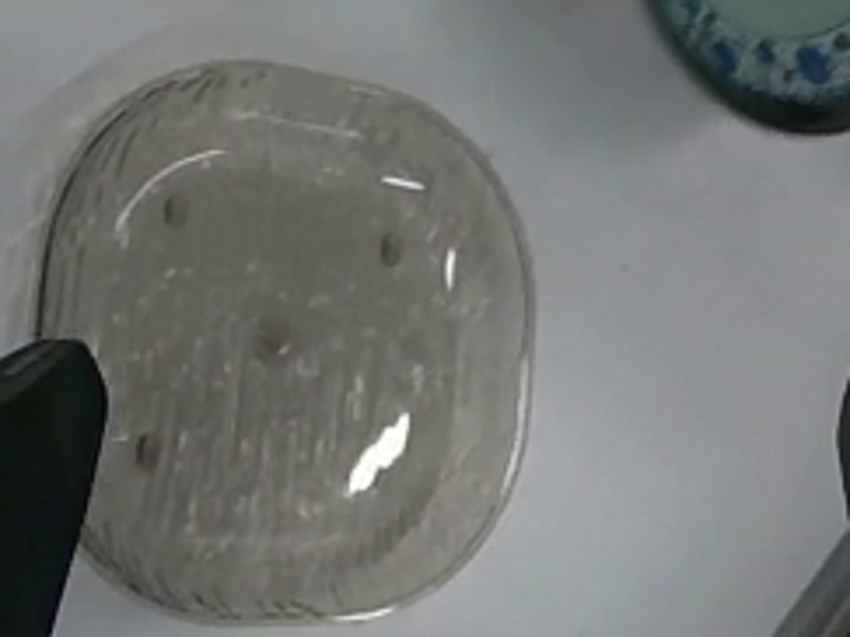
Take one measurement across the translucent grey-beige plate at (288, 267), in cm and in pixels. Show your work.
Physical size ≈ 14.9 cm
Edge pixels: (285, 68), (285, 621)
Size in pixels = 621 - 68 = 553 px
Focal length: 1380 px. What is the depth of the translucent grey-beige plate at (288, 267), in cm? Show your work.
Depth = focal length · physical size / size in pixels = 1380 · 14.9 / 553 = 37.2 cm
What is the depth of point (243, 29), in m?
0.378
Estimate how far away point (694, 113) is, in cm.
47.3
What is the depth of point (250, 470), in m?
0.365
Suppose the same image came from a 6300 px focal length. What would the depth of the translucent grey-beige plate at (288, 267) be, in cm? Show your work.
Depth = focal length · physical size / size in pixels = 6300 · 14.9 / 553 = 169.7 cm
